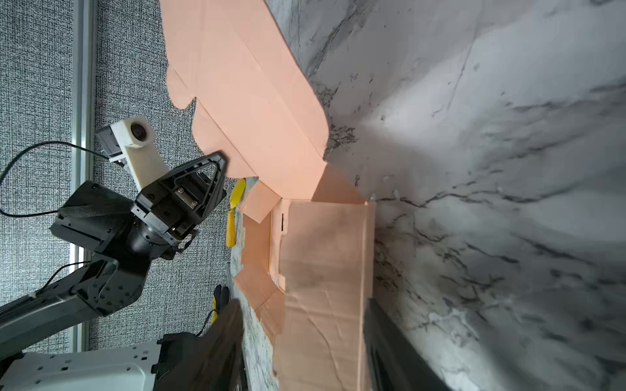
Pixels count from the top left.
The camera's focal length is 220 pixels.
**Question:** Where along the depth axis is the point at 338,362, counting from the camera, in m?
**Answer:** 0.101 m

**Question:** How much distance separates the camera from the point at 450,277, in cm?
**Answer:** 9.5 cm

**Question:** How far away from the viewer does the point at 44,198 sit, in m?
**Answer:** 0.558 m

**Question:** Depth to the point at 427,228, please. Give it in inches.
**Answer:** 4.2 in

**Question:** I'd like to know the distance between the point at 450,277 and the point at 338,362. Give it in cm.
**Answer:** 6.2 cm

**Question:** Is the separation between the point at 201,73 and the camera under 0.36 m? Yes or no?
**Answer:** yes

